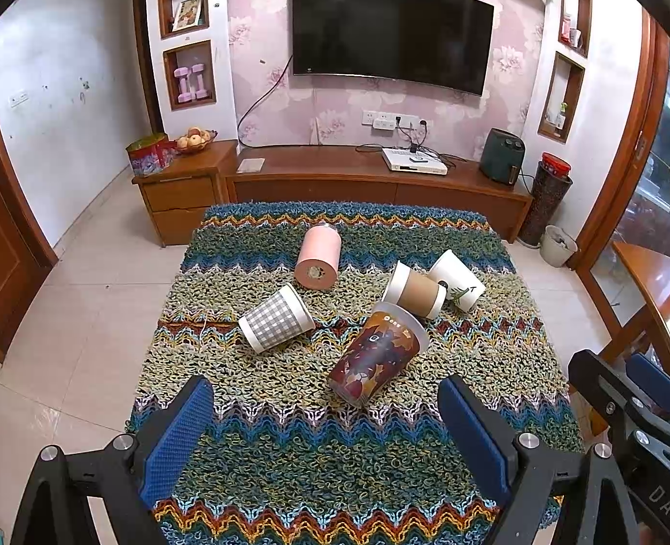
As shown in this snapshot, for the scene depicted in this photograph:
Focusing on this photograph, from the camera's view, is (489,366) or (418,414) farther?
(489,366)

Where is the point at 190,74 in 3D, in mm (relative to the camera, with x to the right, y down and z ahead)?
(-775, -1115, 1241)

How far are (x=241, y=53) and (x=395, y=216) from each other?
4.549ft

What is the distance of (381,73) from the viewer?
1335 millimetres

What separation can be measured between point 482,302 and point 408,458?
0.959 ft

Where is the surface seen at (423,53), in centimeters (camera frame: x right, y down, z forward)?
(48.6, -118.7, 123.8)

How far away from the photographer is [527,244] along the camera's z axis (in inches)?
66.62

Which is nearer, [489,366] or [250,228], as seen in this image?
[489,366]

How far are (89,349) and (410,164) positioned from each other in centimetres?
184.4

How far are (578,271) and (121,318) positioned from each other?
2744 millimetres

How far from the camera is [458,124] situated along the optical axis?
5.126 ft

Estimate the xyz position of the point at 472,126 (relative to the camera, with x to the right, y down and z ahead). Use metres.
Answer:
(0.856, -0.919, 1.561)

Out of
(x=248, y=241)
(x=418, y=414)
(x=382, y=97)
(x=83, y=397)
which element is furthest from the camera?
(x=382, y=97)

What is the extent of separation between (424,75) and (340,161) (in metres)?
0.711

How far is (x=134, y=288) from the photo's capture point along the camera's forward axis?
129.3 cm

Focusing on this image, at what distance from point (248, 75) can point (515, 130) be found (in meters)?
1.655

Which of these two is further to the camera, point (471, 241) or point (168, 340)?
point (471, 241)

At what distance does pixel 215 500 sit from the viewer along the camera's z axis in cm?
24.2

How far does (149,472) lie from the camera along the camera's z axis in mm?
55

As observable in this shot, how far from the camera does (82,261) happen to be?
4.666 feet

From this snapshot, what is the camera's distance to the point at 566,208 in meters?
1.583

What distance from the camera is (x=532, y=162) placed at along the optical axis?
1565 mm

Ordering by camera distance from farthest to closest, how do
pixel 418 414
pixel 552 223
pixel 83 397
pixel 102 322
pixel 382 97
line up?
pixel 552 223, pixel 382 97, pixel 102 322, pixel 83 397, pixel 418 414
